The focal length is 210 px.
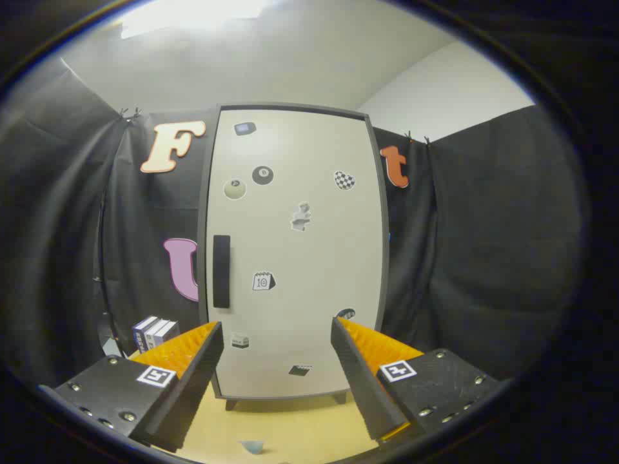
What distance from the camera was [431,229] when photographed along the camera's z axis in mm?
1110

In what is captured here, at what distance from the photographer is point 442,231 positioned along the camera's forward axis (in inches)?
42.85

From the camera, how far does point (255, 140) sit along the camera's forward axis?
0.384m

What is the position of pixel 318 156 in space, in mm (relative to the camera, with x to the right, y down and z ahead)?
(22, -176, 406)

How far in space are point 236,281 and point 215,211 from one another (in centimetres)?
15.2

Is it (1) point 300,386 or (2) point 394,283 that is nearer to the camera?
(1) point 300,386

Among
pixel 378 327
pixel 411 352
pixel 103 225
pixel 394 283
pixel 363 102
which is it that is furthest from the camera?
pixel 363 102

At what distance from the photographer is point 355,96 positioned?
2.008m

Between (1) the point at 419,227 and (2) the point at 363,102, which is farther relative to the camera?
(2) the point at 363,102

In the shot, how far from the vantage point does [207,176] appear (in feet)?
1.165

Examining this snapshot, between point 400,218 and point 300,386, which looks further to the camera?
point 400,218

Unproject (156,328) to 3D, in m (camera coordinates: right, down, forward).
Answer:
(-0.483, 0.360, 0.481)

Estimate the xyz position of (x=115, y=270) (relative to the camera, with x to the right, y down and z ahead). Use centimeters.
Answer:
(-81.8, 18.5, 60.1)

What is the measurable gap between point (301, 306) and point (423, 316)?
3.732 feet

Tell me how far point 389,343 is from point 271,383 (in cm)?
43.8

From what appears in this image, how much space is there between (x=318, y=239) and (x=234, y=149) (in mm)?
261

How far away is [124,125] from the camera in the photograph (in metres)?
0.633

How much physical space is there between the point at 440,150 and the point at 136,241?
1.742 meters

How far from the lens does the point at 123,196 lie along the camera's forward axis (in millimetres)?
649

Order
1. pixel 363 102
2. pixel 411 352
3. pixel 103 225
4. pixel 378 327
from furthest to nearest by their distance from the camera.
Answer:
pixel 363 102 → pixel 103 225 → pixel 378 327 → pixel 411 352

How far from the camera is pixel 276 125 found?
0.400 m

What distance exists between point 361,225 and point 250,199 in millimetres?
219

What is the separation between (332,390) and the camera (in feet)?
1.310
